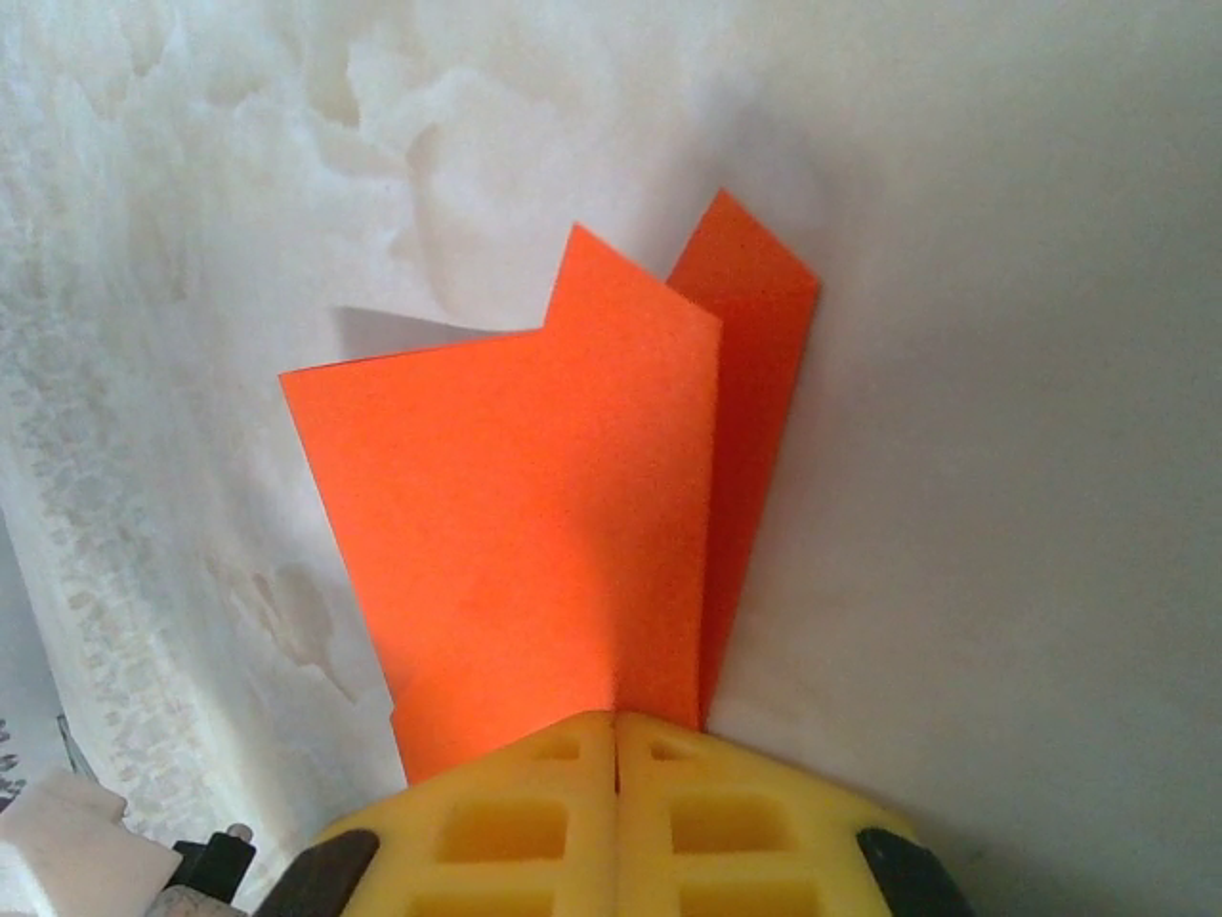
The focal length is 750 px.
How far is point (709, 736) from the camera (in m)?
0.082
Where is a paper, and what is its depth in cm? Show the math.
Location: (520, 486)
Endpoints: (546, 324), (673, 721)
Apparent size = sqrt((673 - 546)^2 + (721 - 324)^2) = 417 px
Actual size: about 4.6 cm
Depth = focal length * actual size / apparent size = 750 * 4.6 / 417 = 8.3 cm
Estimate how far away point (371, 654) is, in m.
0.142
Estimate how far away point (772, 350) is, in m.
0.064
